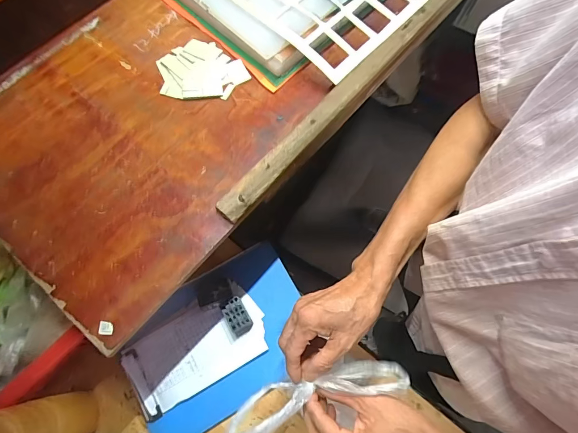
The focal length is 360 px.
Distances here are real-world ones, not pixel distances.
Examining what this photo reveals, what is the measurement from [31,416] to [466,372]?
50.8cm

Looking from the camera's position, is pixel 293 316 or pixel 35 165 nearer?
pixel 293 316

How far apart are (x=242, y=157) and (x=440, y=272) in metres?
0.297

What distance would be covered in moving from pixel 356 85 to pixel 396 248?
26.5cm

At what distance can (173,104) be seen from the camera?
534mm

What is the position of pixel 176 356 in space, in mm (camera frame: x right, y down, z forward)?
(-189, 236, 596)

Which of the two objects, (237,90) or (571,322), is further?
(237,90)

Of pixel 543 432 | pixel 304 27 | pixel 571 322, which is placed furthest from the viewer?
pixel 304 27

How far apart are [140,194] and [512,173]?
0.431m

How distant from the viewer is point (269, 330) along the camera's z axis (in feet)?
2.021

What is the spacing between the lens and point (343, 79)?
0.526 meters

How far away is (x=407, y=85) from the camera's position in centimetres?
155.6

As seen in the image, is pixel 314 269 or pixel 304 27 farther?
pixel 314 269

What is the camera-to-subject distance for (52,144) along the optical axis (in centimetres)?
51.2

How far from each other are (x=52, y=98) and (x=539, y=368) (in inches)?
26.55

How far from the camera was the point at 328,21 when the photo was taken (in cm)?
55.2

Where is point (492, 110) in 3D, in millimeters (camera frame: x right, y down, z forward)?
(208, -108, 364)

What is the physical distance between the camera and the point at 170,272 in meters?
0.450

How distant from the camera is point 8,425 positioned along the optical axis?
400 millimetres

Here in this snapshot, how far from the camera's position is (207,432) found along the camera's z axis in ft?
1.888

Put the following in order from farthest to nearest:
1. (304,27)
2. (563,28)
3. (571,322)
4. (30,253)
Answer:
(304,27) > (30,253) > (563,28) > (571,322)

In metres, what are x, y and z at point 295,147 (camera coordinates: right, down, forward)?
(0.009, -0.094, 0.485)

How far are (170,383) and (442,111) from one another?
165.0 centimetres
